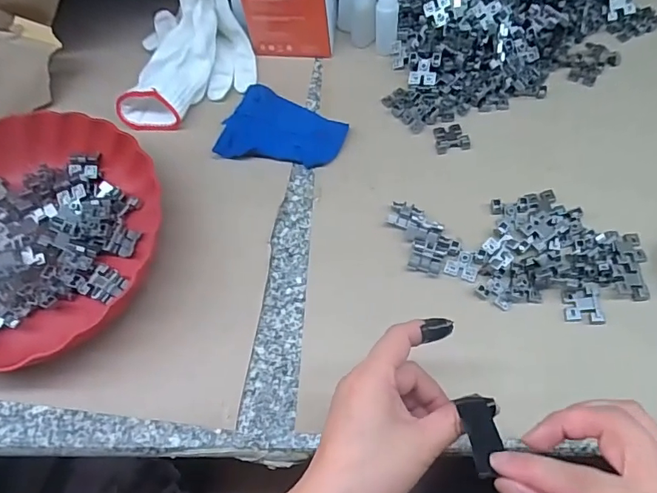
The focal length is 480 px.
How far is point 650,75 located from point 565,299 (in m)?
0.297

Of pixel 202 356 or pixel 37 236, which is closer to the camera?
pixel 202 356

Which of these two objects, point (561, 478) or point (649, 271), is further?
point (649, 271)

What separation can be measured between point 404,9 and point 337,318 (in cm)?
36.5

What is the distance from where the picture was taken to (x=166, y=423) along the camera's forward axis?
0.371 meters

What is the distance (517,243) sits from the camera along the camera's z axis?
41.3 cm

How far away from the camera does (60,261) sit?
0.433 meters

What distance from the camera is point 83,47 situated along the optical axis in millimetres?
566

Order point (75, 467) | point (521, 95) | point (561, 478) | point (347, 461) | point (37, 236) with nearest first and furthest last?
point (561, 478) → point (347, 461) → point (37, 236) → point (521, 95) → point (75, 467)

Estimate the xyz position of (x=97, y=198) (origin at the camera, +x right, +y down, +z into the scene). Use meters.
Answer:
(-0.212, -0.041, 0.465)

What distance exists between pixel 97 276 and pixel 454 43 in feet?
1.359

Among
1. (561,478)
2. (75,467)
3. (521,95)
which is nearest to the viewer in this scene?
(561,478)

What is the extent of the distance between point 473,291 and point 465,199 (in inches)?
3.72

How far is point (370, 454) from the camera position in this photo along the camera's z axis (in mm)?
240

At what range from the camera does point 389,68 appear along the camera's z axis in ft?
1.784

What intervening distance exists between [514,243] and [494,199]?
0.049 metres

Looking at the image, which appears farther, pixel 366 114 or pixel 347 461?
pixel 366 114

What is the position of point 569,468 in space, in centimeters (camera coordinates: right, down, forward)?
(11.0, 10.2, 20.4)

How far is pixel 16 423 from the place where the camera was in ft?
1.256

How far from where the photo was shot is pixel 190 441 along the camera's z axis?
36.2 cm

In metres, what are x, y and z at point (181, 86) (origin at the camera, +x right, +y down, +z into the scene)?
(-0.147, -0.159, 0.520)

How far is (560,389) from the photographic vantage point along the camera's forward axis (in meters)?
0.364

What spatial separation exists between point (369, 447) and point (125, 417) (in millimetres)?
228
